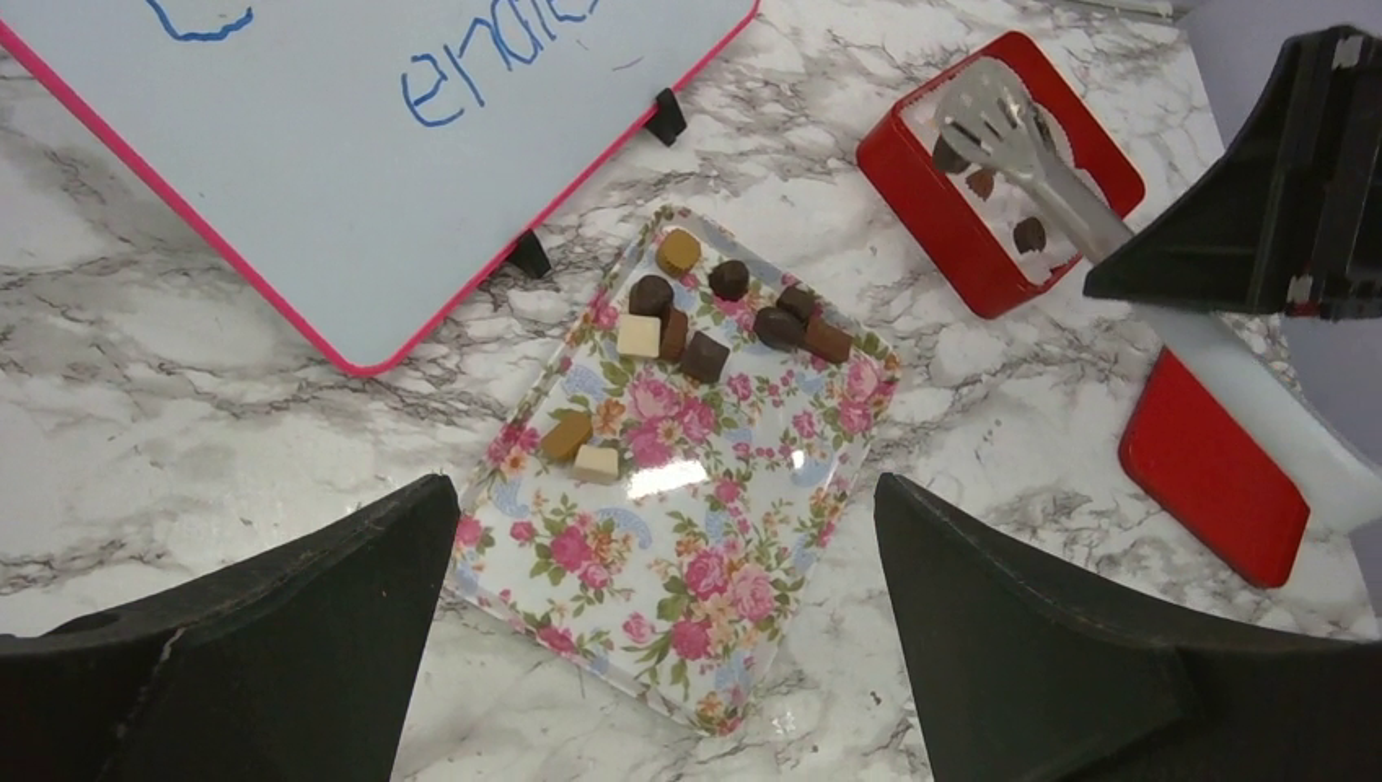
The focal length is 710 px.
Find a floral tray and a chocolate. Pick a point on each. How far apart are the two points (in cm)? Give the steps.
Floral tray: pixel (646, 571), depth ≈ 43.5 cm
Chocolate: pixel (779, 329), depth ≈ 48.6 cm
Difference across the image ≈ 17.7 cm
Depth difference = 48.6 - 43.5 = 5.1 cm
Straight-line distance = sqrt(difference across the image^2 + depth difference^2) = sqrt(17.7^2 + 5.1^2) = 18.4 cm
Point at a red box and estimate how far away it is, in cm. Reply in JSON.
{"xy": [918, 191], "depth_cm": 54.3}
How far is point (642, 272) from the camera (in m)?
0.485
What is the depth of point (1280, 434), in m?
0.286
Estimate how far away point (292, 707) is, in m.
0.087
